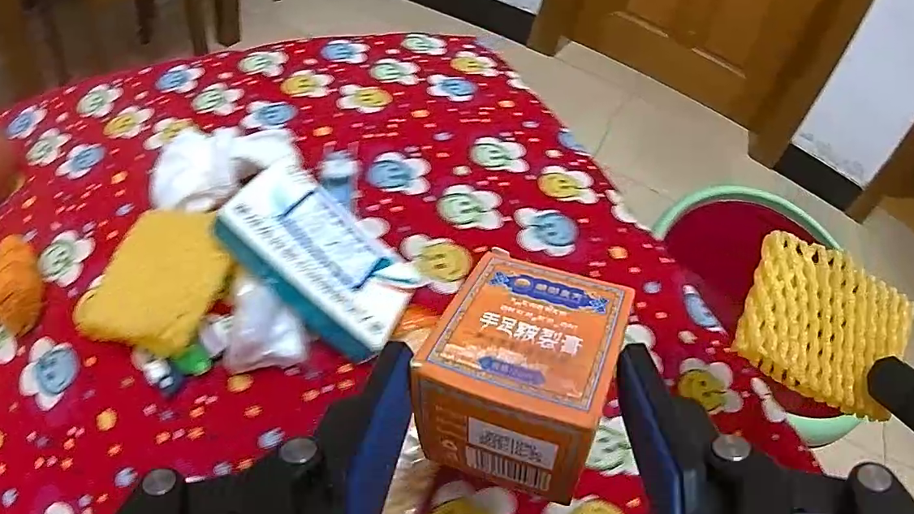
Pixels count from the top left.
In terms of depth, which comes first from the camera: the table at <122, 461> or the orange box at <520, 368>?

the orange box

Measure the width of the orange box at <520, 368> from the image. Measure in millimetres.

44 mm

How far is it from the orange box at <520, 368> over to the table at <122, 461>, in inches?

7.3 in

